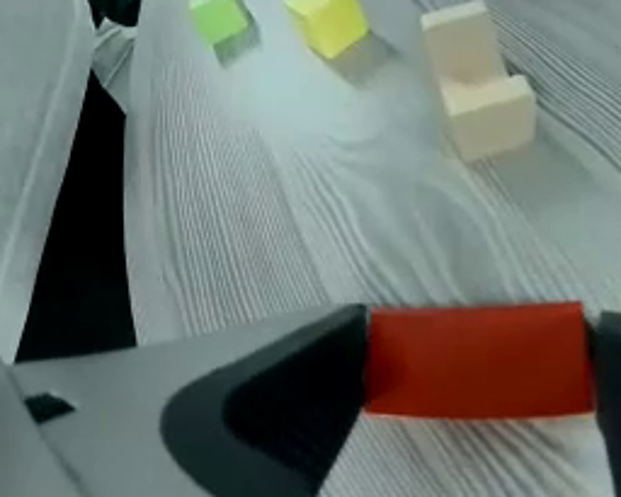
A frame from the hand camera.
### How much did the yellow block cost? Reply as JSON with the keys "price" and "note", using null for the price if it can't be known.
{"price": null, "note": "The photo doesn't show what the yellow block cost."}

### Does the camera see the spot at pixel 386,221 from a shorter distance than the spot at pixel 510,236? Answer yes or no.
No

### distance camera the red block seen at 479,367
9.7 cm from the camera.

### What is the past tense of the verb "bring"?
Brought

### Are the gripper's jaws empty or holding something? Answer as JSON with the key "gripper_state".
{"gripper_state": "holding something"}

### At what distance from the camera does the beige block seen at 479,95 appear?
It's roughly 10.7 cm from the lens.

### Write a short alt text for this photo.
A robot gripper holds a red block near a wood-grain surface with green, yellow and beige blocks on it.

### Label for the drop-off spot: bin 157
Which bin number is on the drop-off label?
Bin 157

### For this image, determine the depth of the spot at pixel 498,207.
Approximately 11.7 cm.

